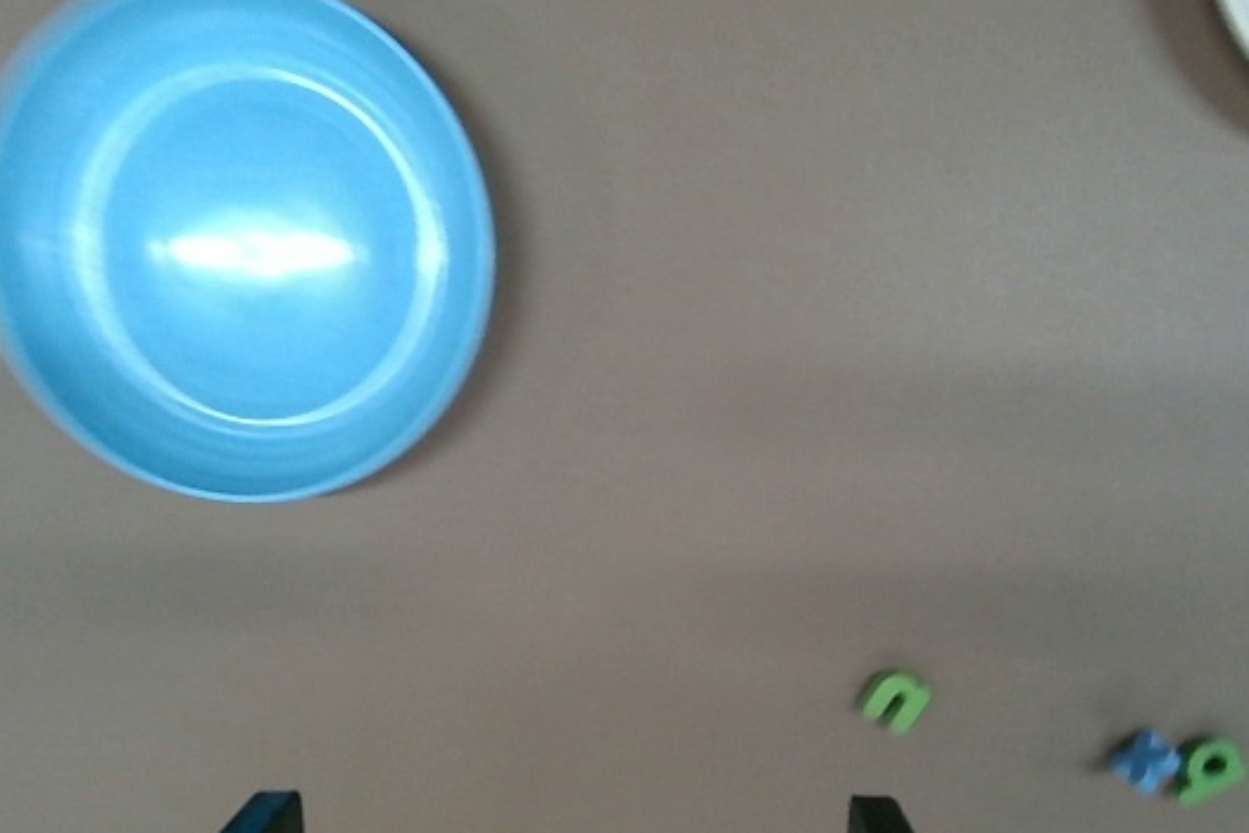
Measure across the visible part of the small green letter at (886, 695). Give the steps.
Real size ≈ 2.8 cm
Edge pixels: (868, 685), (920, 713)
Size in the image = √((920 - 868)² + (713 - 685)²) = 59 px
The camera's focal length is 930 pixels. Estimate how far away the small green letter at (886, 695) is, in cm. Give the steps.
Depth = focal length · real size / size in the image = 930 · 2.8 / 59 = 44.1 cm
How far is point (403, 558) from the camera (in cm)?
40.2
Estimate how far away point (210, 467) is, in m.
0.38
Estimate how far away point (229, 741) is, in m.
0.42
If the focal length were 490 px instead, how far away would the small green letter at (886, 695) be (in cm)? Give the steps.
Depth = focal length · real size / size in the image = 490 · 2.8 / 59 = 23.3 cm
